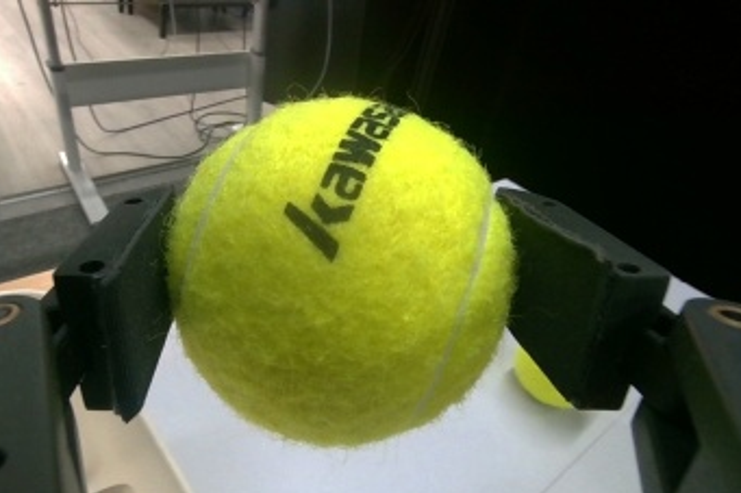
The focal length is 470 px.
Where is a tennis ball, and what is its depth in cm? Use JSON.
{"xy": [340, 255], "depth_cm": 7.8}
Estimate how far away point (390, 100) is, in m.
1.736
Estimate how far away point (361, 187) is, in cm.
8.0
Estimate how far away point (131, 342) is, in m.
0.082
